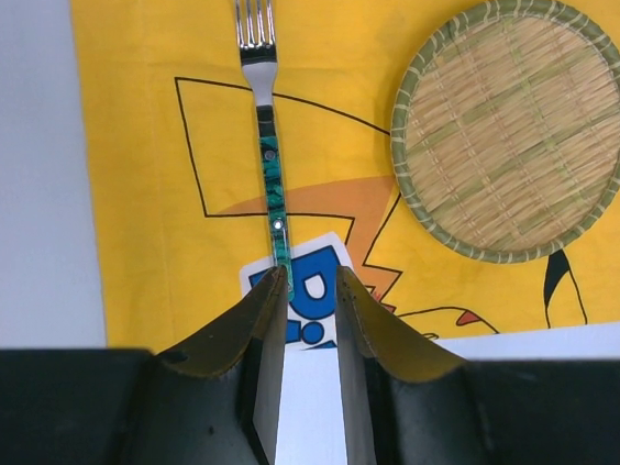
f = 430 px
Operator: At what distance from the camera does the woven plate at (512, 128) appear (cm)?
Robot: roughly 30.2 centimetres
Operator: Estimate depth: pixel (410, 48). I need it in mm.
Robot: roughly 286 millimetres
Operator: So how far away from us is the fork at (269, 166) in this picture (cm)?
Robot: roughly 28.3 centimetres
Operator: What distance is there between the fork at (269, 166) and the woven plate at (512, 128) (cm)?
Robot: roughly 17.4 centimetres
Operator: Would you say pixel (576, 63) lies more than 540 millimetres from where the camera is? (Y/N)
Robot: N
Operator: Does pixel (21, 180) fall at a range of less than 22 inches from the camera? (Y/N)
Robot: Y
